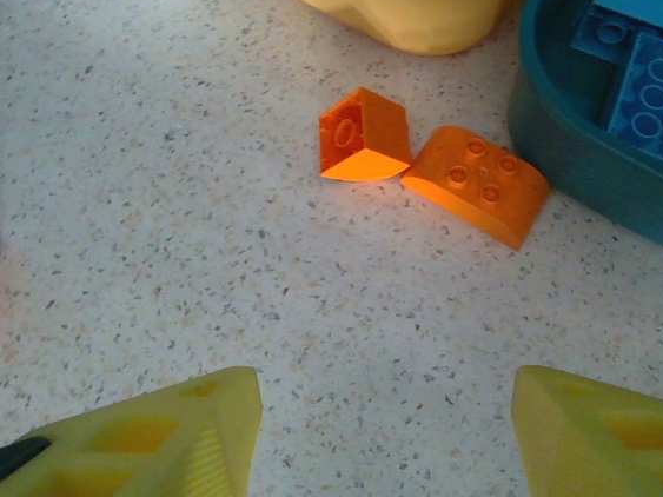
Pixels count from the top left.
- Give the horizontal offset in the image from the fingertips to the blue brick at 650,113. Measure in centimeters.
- 11.9 centimeters to the right
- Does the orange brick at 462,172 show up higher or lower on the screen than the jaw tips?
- higher
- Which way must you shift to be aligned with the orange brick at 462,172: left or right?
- right
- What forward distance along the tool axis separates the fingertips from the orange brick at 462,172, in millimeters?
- 120 millimeters
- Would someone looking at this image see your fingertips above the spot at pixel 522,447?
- yes
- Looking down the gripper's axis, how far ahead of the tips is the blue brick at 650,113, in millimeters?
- 136 millimeters
